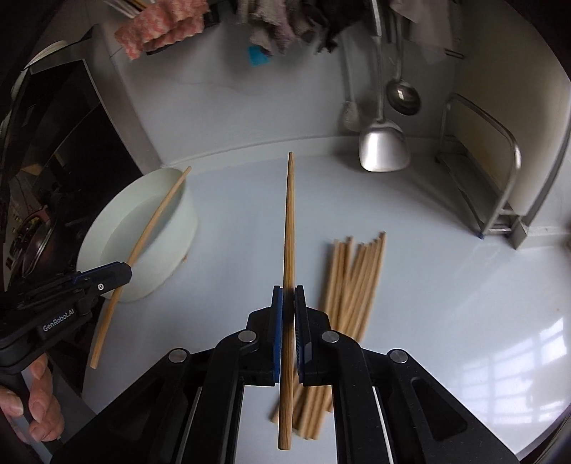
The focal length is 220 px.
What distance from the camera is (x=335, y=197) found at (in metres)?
0.347

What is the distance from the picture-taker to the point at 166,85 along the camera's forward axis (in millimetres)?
322

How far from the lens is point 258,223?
0.343 meters

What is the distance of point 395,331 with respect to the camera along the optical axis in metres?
0.206

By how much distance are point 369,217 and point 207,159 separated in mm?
385

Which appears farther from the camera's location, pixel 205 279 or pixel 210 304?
pixel 205 279

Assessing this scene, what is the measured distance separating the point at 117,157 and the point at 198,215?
0.278m

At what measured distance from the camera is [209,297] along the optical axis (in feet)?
0.912

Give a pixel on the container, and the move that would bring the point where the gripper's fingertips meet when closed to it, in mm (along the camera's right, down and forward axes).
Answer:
[171,257], offset (-170, -15, 161)

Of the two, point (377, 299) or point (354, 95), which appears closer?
point (377, 299)

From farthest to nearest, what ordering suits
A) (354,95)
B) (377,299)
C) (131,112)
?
(131,112) > (354,95) > (377,299)

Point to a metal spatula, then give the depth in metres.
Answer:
[384, 150], 0.328 metres

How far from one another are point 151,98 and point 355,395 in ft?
1.868

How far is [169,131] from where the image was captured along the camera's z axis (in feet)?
1.370

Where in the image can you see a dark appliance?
(64, 142)

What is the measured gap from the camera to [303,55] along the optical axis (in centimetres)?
28.0

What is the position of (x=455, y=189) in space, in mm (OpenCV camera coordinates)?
(310, -98, 307)

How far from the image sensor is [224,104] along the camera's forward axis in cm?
36.9

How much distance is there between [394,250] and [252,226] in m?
0.214

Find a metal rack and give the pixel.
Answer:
[492, 186]

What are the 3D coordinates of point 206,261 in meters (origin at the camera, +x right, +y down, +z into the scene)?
(-0.122, 0.028, 0.318)

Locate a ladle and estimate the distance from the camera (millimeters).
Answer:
(403,95), 260 millimeters
